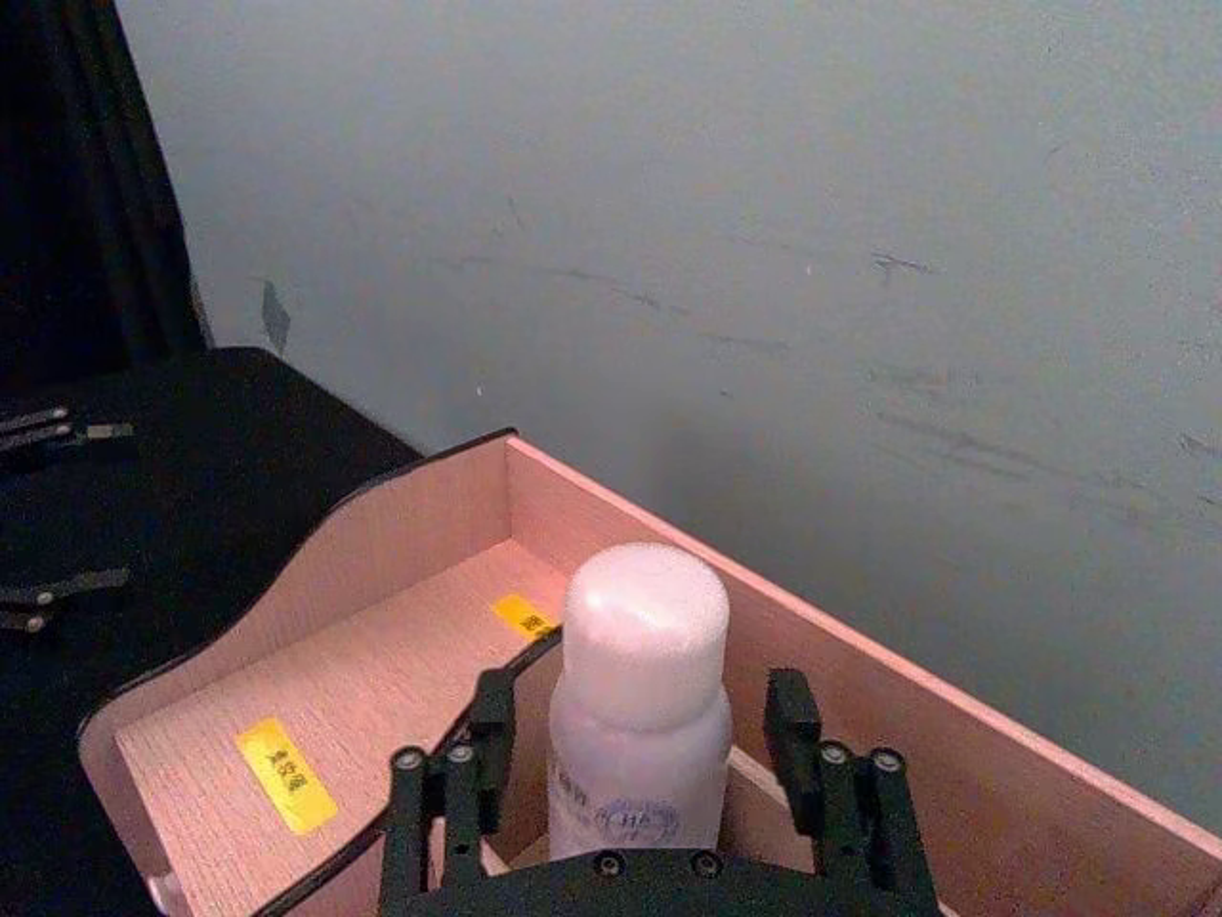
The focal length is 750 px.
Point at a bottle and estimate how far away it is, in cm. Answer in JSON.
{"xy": [638, 725], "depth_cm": 15.6}
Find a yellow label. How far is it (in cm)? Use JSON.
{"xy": [294, 791], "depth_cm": 23.8}
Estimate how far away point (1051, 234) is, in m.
0.236
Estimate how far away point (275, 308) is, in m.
0.729
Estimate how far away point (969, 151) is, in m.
0.244
